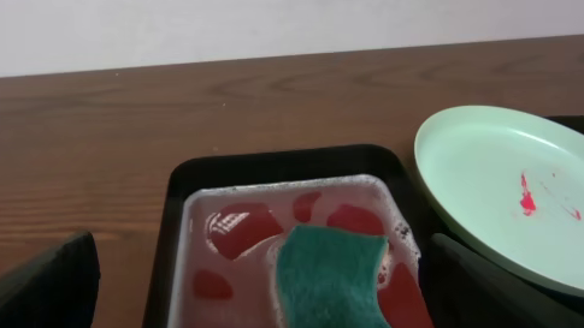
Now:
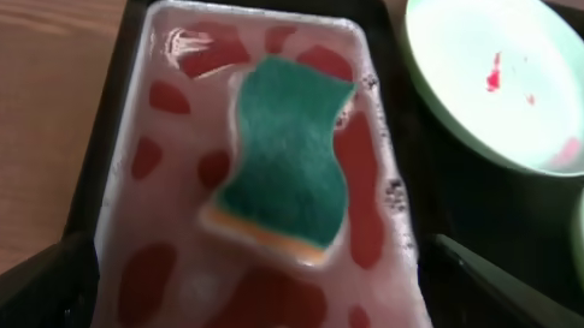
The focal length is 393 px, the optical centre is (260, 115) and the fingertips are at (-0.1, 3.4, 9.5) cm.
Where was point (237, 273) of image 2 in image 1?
out of view
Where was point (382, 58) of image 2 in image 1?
[407, 205]
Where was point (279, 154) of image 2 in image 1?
[324, 325]
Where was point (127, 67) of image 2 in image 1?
[169, 263]
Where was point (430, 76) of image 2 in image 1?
[460, 213]
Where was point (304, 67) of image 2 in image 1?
[333, 230]
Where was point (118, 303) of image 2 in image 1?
out of view
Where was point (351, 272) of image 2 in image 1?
out of view
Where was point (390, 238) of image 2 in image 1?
out of view
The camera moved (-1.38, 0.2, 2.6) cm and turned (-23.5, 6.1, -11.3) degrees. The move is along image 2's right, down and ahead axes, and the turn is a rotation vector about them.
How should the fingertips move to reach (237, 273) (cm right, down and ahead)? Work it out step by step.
Match in image 1: out of view, so can't triangulate
Depth ≈ 19.6 cm
Right of the camera = (x - centre x) × depth / focal length = (237 - 260) × 19.6 / 393 = -1.1 cm
Down from the camera = (y - centre y) × depth / focal length = (273 - 115) × 19.6 / 393 = 7.9 cm
From the fingertips = (right, down, depth) - fingertips = (-1.1, 7.9, 19.6) - (-0.1, 3.4, 9.5) = (-1.0, 4.5, 10.1) cm
Would the fingertips close on that exact spot? no
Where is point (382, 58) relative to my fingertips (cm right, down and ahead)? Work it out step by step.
Match in image 1: (407, 205)
Lens distortion: small
With the camera's turn undone = (407, 205) rotated by (23.5, -6.1, 11.3) degrees = (355, 64)
Disparity in x = 355 - 382 = -27 px
Pixels from centre = 355 - 260 = 95 px
Depth = (focal length × move right - pixels from centre × move ahead) / disparity = (393 × (-1.38) - 95 × 2.6) / (-27) = (-542.34 - 247) / (-27) = -789.34 / (-27) = 29.2 cm
Right of the camera = (x - centre x) × depth / focal length = (382 - 260) × 29.2 / 393 = 9.1 cm
Down from the camera = (y - centre y) × depth / focal length = (58 - 115) × 29.2 / 393 = -4.2 cm
From the fingertips = (right, down, depth) - fingertips = (9.1, -4.2, 29.2) - (-0.1, 3.4, 9.5) = (9.2, -7.6, 19.7) cm
Would the fingertips close on that exact spot? no
